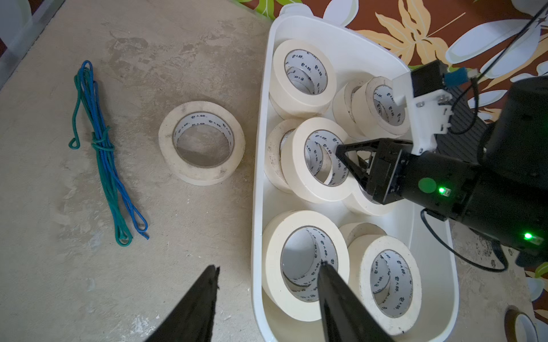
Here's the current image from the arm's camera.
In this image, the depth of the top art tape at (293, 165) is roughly 25.3 cm.
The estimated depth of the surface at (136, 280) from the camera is 23.3 cm.
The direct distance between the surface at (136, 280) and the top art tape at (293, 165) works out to 23.4 cm.
